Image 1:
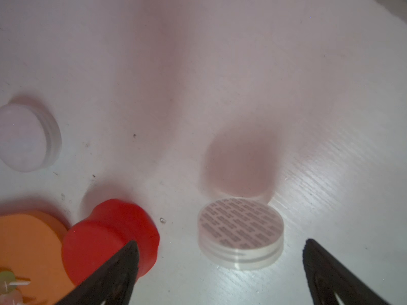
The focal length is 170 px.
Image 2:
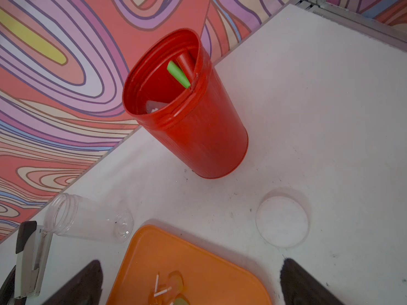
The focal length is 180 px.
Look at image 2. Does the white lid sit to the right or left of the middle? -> right
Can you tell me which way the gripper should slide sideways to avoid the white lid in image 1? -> right
